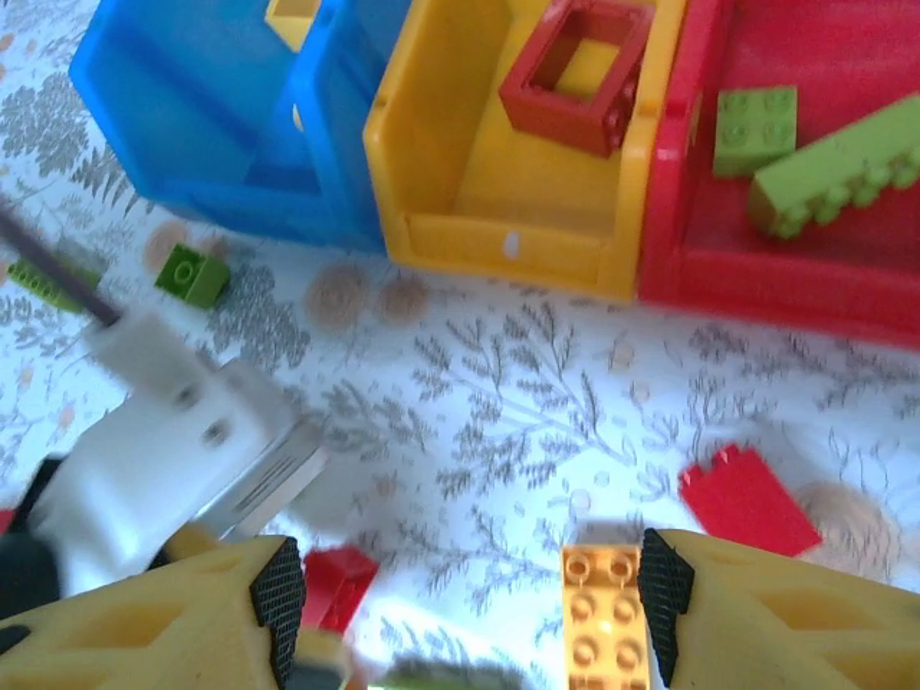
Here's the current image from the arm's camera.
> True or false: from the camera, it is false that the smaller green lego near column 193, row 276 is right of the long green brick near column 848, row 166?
True
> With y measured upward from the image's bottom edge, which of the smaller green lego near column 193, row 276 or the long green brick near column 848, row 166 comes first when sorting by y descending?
The long green brick
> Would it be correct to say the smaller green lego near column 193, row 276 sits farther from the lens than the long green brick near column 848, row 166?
Yes
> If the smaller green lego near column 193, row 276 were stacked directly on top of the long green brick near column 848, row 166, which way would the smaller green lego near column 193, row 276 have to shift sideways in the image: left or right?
Right
